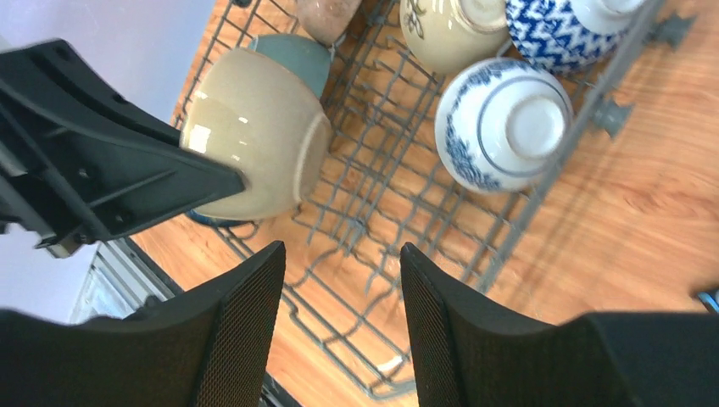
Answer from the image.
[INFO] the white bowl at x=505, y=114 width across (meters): 0.10
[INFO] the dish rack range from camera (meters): 0.42
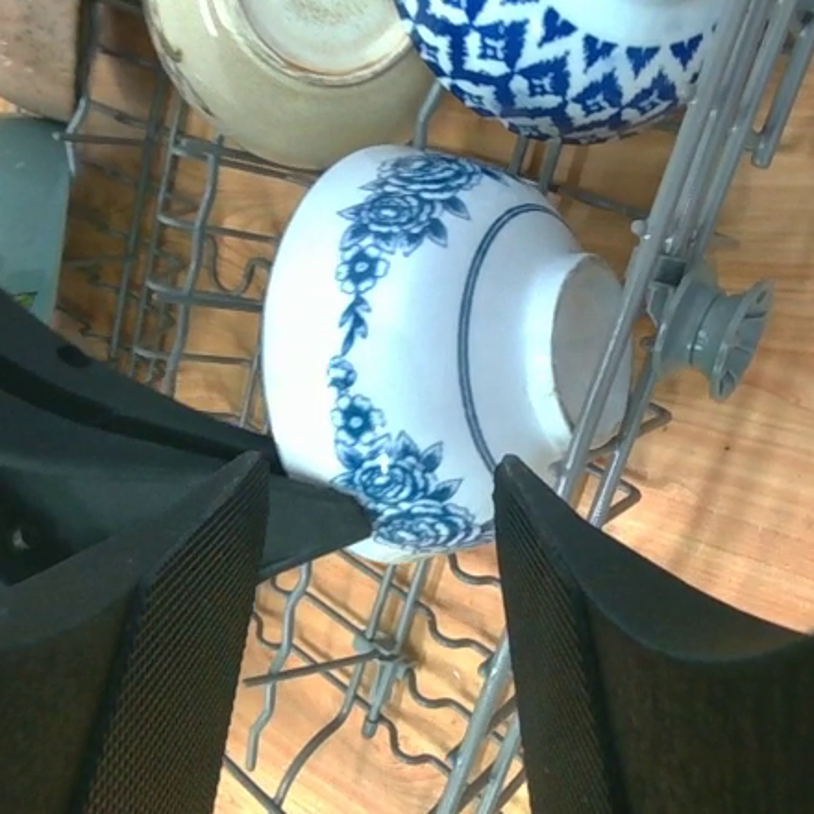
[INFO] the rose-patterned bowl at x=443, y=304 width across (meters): 0.08
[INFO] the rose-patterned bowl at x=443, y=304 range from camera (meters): 0.18
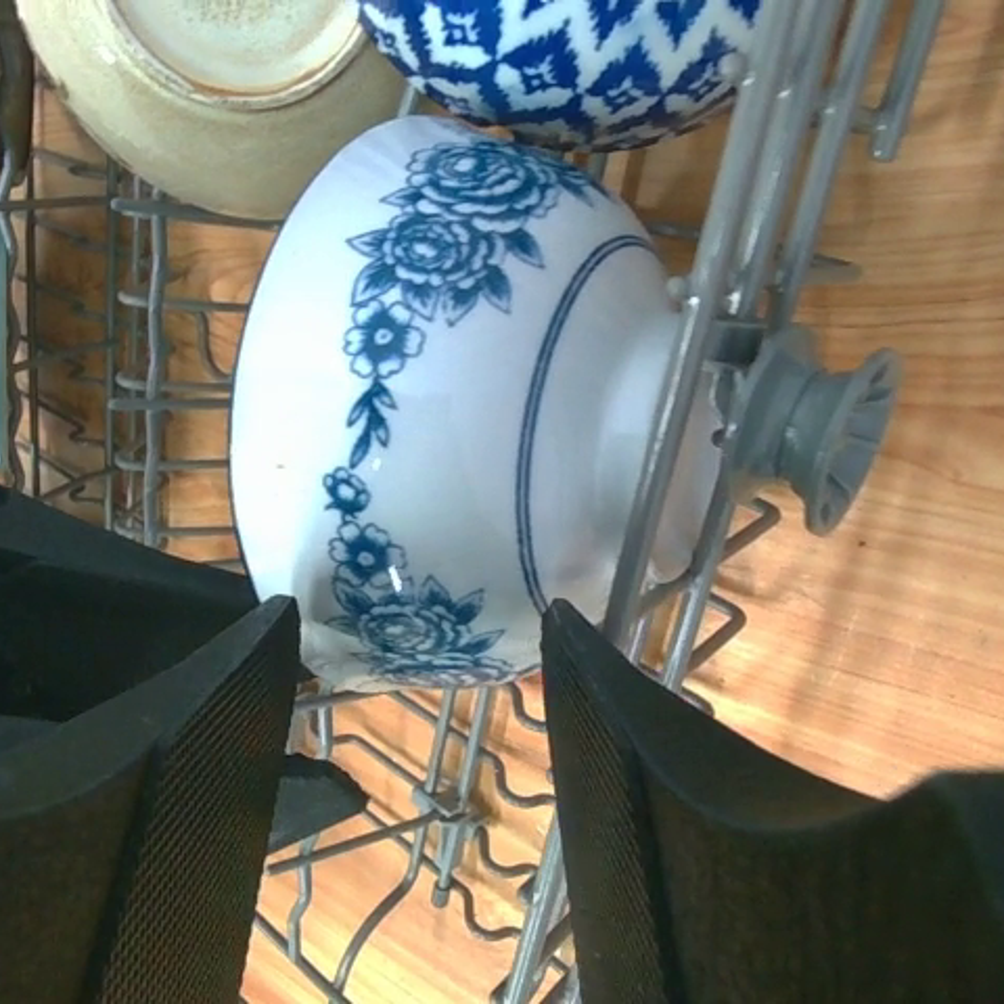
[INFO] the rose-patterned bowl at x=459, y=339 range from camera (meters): 0.13
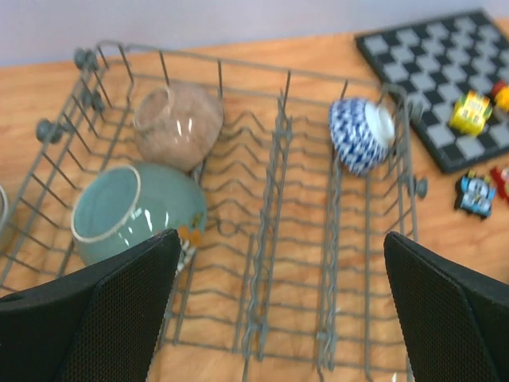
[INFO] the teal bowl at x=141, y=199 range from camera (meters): 0.34
